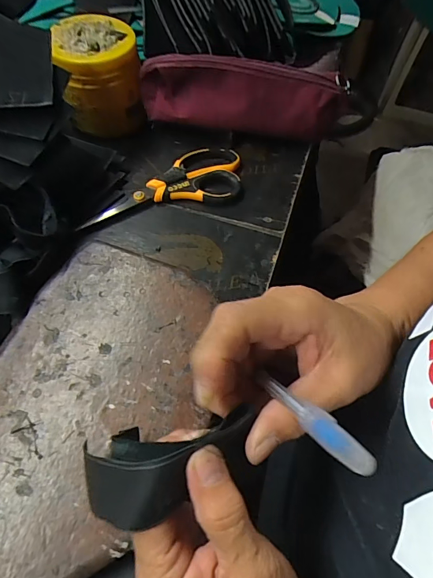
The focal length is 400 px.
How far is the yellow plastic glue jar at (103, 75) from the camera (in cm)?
45.1
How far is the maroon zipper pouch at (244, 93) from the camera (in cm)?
44.4
